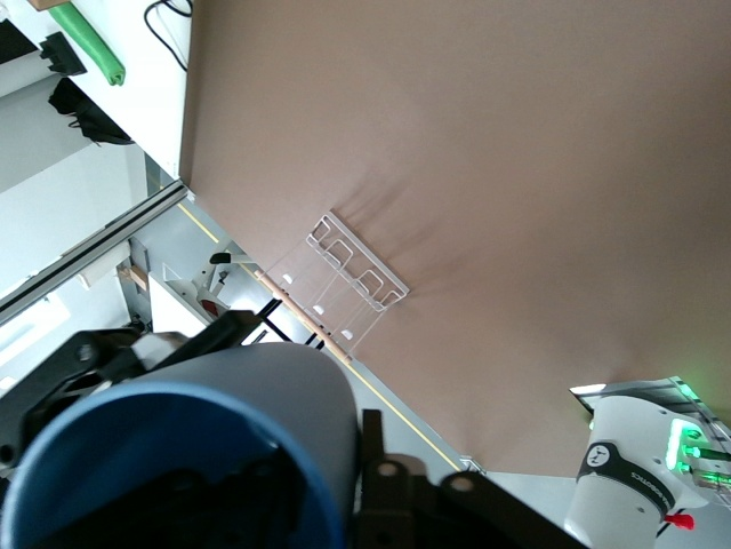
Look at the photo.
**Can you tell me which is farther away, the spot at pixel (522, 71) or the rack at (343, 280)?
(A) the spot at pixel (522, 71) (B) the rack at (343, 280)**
B

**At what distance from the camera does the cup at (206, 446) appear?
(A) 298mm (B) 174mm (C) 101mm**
B

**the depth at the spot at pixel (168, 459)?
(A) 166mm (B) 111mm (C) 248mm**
A

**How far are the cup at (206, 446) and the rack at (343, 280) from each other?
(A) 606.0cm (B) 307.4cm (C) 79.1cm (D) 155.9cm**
C

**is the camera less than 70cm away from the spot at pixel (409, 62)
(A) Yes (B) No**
A

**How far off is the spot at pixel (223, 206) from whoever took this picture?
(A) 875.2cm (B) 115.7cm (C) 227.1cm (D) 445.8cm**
B

